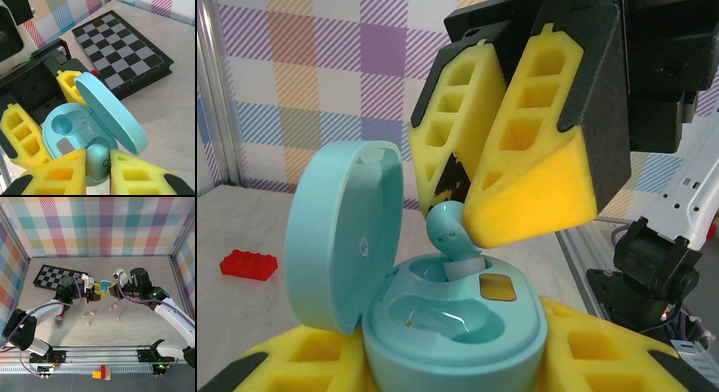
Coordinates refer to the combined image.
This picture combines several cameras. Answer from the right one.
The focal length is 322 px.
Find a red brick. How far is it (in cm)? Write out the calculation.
Pixel: (248, 264)
Opposite edges: (246, 278), (251, 252)
Size in the image = √((251 − 246)² + (278 − 252)²) = 26 px
Real size ≈ 3.6 cm
Distance from the camera = focal length × real size ÷ size in the image = 322 × 3.6 ÷ 26 = 44.6 cm
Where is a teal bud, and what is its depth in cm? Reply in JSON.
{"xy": [446, 229], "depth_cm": 8.7}
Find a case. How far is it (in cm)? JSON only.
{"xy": [458, 326], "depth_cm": 6.9}
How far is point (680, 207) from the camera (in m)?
0.365
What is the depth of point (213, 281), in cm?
43.3
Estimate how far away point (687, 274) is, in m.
0.363
